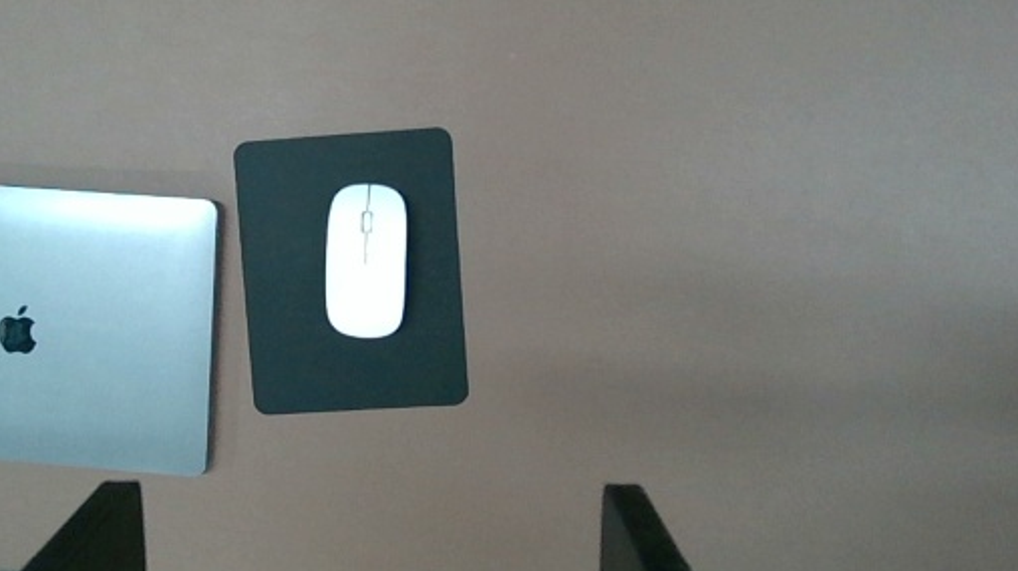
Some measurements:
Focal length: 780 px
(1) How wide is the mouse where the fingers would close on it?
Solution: It measures about 0.057m.
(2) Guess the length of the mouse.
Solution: Looks like 0.114m.
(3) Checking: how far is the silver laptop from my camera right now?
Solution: Approximately 0.589m.
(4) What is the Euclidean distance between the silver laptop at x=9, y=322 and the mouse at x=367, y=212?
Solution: I get 0.287m.
